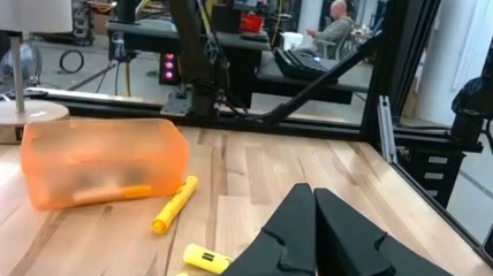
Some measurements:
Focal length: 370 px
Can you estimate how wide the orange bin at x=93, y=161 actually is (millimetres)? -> 97 mm
